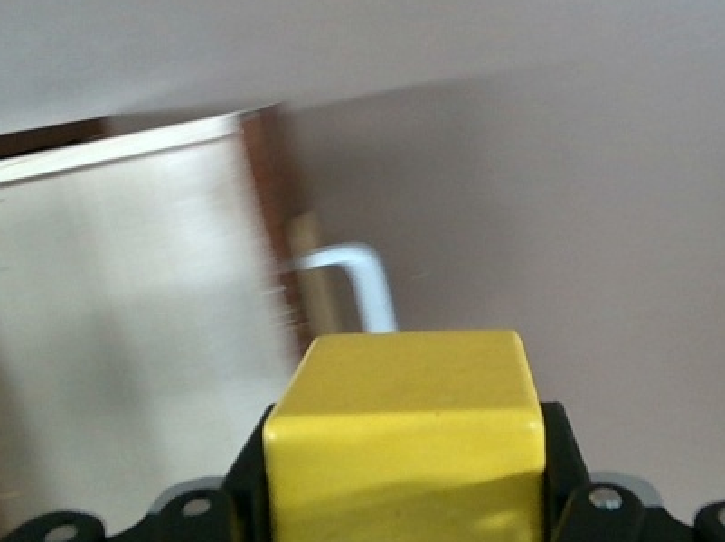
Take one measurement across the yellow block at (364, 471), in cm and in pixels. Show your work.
True span ≈ 4.9 cm
Opposite edges: (268, 471), (541, 471)
Apparent span = 541 − 268 = 273 px
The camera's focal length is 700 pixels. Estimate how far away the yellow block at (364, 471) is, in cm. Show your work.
Distance from the camera = focal length × true span / apparent span = 700 × 4.9 / 273 = 12.6 cm
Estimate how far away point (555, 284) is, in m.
0.51
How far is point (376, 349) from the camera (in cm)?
15.8
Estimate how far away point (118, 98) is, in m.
0.49
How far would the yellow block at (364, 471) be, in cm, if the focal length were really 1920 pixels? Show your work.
Distance from the camera = focal length × true span / apparent span = 1920 × 4.9 / 273 = 34.5 cm
